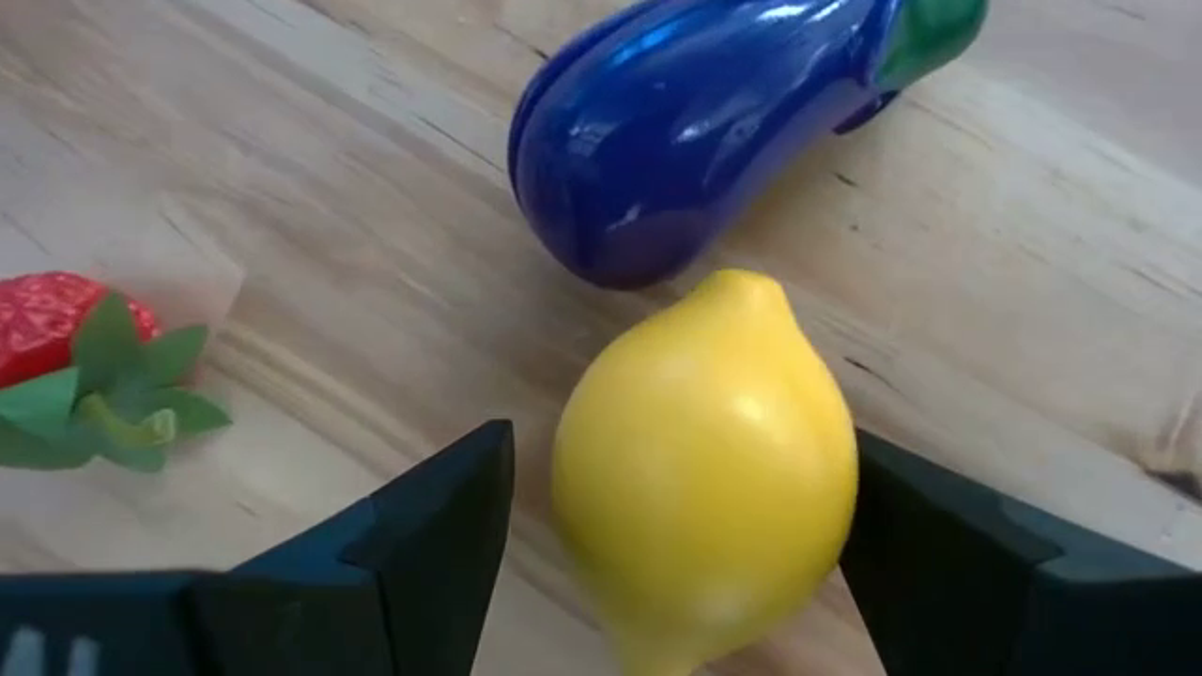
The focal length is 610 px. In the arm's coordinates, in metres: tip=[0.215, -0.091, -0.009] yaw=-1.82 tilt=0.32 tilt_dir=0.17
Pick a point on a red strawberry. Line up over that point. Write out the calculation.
Red strawberry: at (62, 335)
Where the gripper would land: (670, 444)
Offset right in the picture ~ -0.098 m
Offset up in the picture ~ 0.019 m
Picture right, in the arm's axes = (cos(yaw), sin(yaw)) = (cos(-1.82), sin(-1.82)) = (-0.247, -0.969)
Picture up, in the arm's axes = (-sin(yaw), cos(yaw)) = (0.969, -0.247)
Move = offset right * picture right + offset up * picture up = -0.098 * (-0.247, -0.969) + 0.019 * (0.969, -0.247) = (0.043, 0.090) m
Goal = tip + move = (0.215, -0.091) + (0.043, 0.090) = (0.258, -0.001) m
Distance to move = sqrt(0.043**2 + 0.090**2) = 0.100 m
Lined up to begin with (within 0.02 m)? 0.100 >= 0.02, so no
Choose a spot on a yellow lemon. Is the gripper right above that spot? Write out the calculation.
Yellow lemon: at (705, 468)
Where the gripper would land: (670, 444)
Offset right in the picture ~ 0.005 m
Offset up in the picture ~ 0.004 m
Picture right, in the arm's axes = (cos(yaw), sin(yaw)) = (cos(-1.82), sin(-1.82)) = (-0.247, -0.969)
Picture up, in the arm's axes = (-sin(yaw), cos(yaw)) = (0.969, -0.247)
Move = offset right * picture right + offset up * picture up = 0.005 * (-0.247, -0.969) + 0.004 * (0.969, -0.247) = (0.003, -0.006) m
Goal = tip + move = (0.215, -0.091) + (0.003, -0.006) = (0.218, -0.097) m
Distance to move = sqrt(0.003**2 + (-0.006)**2) = 0.007 m
Lined up (within 0.02 m)? 0.007 < 0.02, so yes
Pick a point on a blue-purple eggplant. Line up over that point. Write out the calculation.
Blue-purple eggplant: at (705, 122)
Where the gripper would land: (670, 444)
Offset right in the picture ~ 0.005 m
Offset up in the picture ~ 0.050 m
Picture right, in the arm's axes = (cos(yaw), sin(yaw)) = (cos(-1.82), sin(-1.82)) = (-0.247, -0.969)
Picture up, in the arm's axes = (-sin(yaw), cos(yaw)) = (0.969, -0.247)
Move = offset right * picture right + offset up * picture up = 0.005 * (-0.247, -0.969) + 0.050 * (0.969, -0.247) = (0.047, -0.017) m
Goal = tip + move = (0.215, -0.091) + (0.047, -0.017) = (0.262, -0.108) m
Distance to move = sqrt(0.047**2 + (-0.017)**2) = 0.050 m
Lined up to begin with (within 0.02 m)? 0.050 >= 0.02, so no
